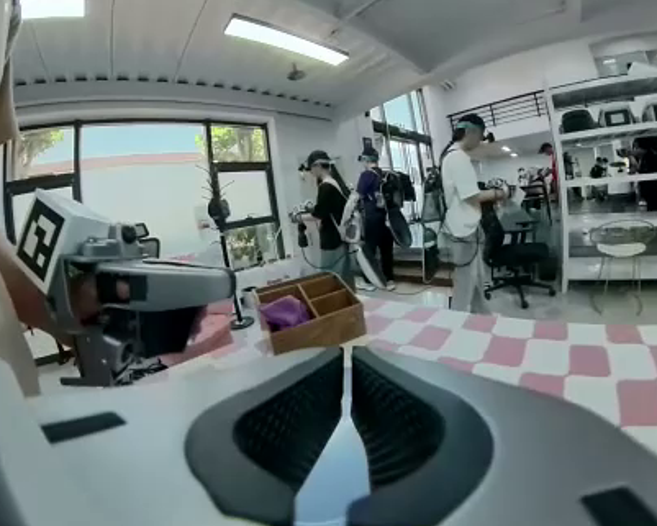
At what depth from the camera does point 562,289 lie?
1.74 meters

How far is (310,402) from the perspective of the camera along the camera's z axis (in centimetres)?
8.8

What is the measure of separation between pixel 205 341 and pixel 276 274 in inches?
79.25

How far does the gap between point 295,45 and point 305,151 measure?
1.94 metres

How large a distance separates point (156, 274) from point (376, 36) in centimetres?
277.6

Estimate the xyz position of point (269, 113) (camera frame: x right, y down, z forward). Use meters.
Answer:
(-0.893, -2.126, 3.130)

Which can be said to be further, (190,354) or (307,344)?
(190,354)

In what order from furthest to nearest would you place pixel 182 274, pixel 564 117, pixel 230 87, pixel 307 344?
pixel 230 87 > pixel 564 117 > pixel 307 344 > pixel 182 274

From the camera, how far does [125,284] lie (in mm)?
157

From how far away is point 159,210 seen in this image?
264.1 cm

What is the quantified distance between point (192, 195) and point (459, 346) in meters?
3.30

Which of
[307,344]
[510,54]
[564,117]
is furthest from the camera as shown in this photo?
[510,54]

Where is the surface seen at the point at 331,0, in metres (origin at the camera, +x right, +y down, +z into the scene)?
(-0.020, -2.182, 1.384)

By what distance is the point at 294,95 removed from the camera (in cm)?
316.0

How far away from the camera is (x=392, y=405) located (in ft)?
0.26

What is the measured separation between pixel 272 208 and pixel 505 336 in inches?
141.40

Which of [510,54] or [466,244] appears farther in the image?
[510,54]

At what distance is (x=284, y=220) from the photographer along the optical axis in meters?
3.57

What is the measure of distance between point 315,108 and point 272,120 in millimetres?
825

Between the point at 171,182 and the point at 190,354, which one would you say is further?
the point at 171,182

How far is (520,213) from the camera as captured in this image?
7.240ft

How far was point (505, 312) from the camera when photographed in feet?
5.86

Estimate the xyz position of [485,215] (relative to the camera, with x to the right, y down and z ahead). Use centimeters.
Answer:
(148.6, -41.7, 202.8)
